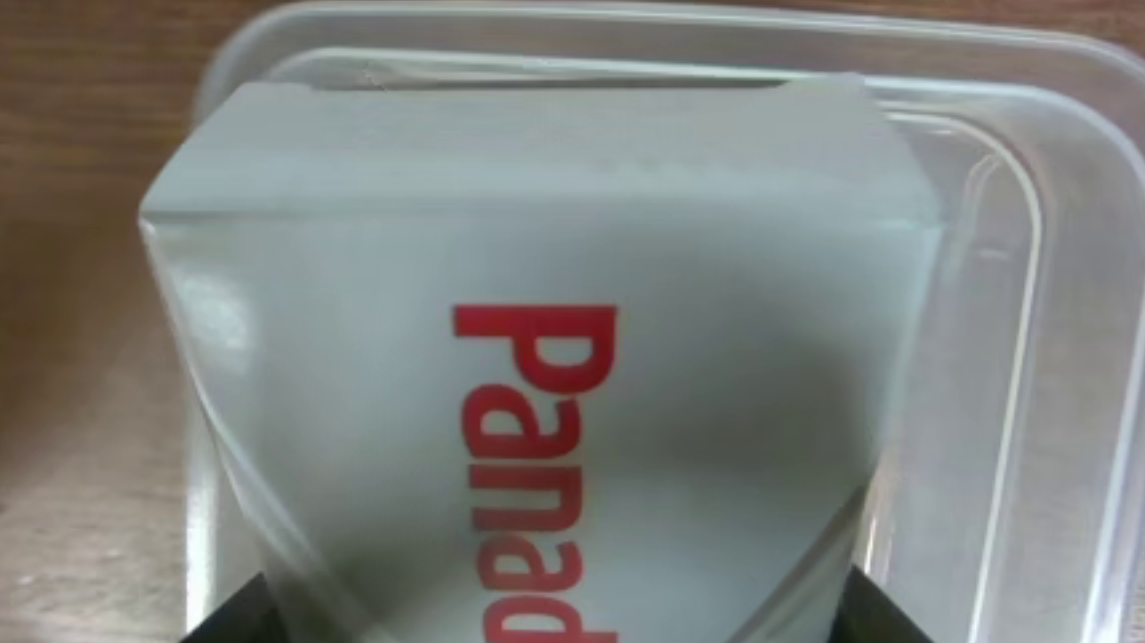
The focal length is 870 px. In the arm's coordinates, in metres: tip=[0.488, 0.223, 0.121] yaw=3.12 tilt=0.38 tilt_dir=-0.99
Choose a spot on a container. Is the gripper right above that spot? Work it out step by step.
Container: at (1052, 132)
Spot straight below the gripper: (513, 597)
Offset right in the image ≈ 0.094 m
Offset up in the image ≈ 0.056 m
Image right, in the arm's axes = (cos(yaw), sin(yaw)) = (cos(3.12), sin(3.12)) = (-1.000, 0.022)
Image up, in the arm's axes = (-sin(yaw), cos(yaw)) = (-0.022, -1.000)
Move = offset right × image right + offset up × image up = 0.094 × (-1.000, 0.022) + 0.056 × (-0.022, -1.000) = (-0.095, -0.054) m
New position = tip + move = (0.488, 0.223) + (-0.095, -0.054) = (0.393, 0.169) m
Length of the move = √((-0.095)² + (-0.054)²) = 0.109 m
Lined up (within 0.02 m)? 0.109 ≥ 0.02, so no
